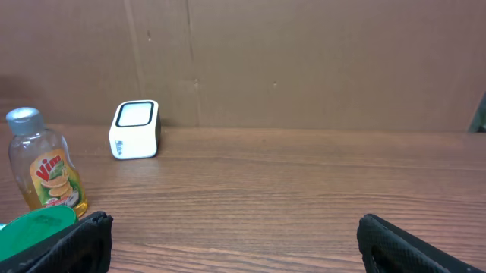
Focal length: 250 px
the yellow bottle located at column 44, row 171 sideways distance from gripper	Left 10in
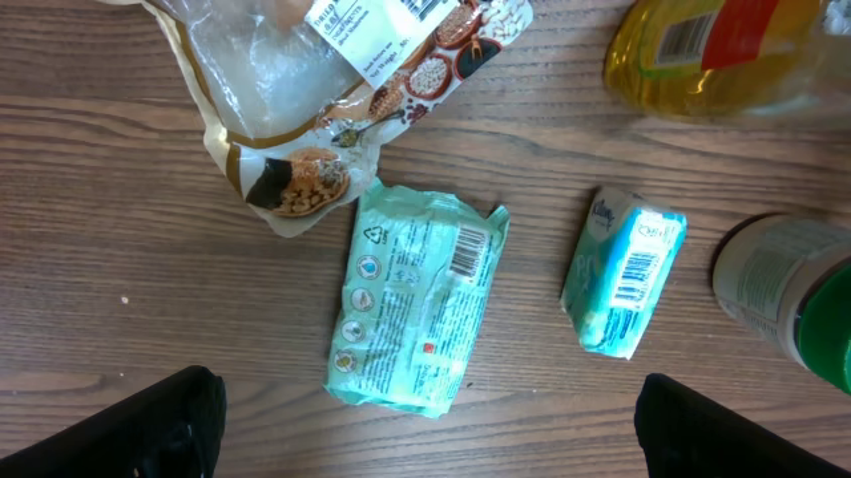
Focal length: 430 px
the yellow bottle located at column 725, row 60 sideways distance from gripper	Right 4in
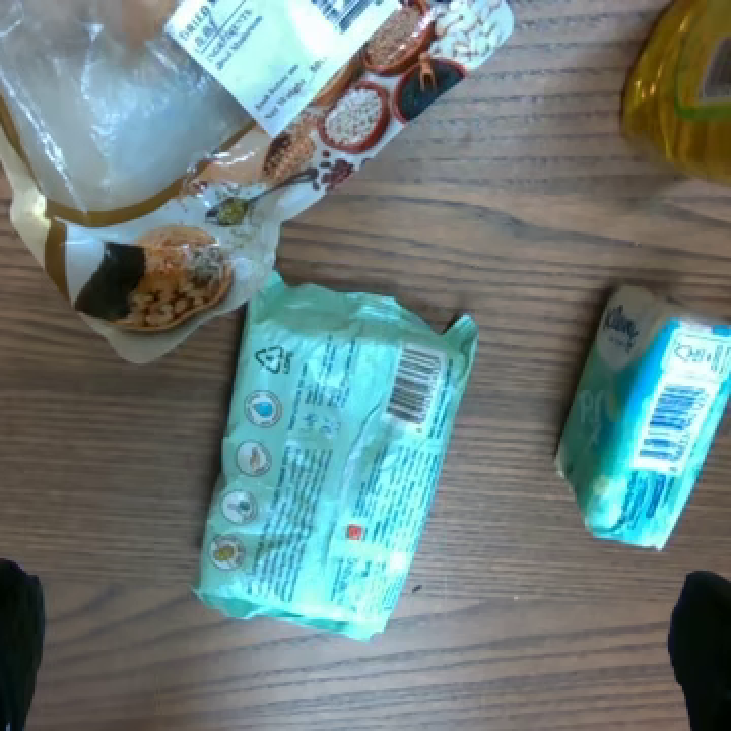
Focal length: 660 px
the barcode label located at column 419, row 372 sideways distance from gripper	Right 1in
